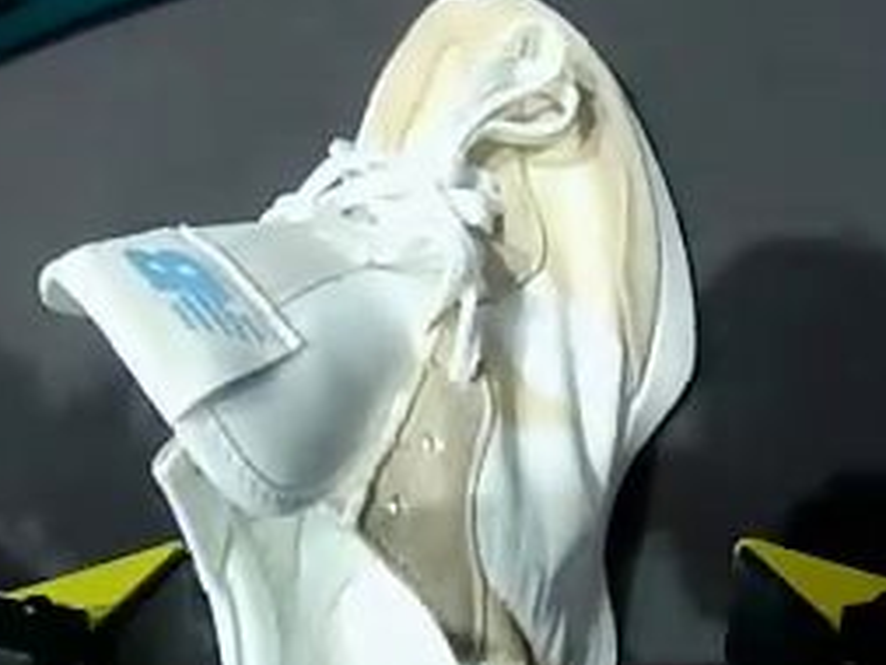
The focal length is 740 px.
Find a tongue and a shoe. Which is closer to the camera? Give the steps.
Tongue: at (264, 341), depth: about 12.5 cm
Shoe: at (414, 369), depth: about 15.3 cm
Compare the depths: 12.5 < 15.3
Closer to the camera: tongue
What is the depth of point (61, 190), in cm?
42.7
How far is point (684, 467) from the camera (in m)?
0.221
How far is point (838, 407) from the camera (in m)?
0.204
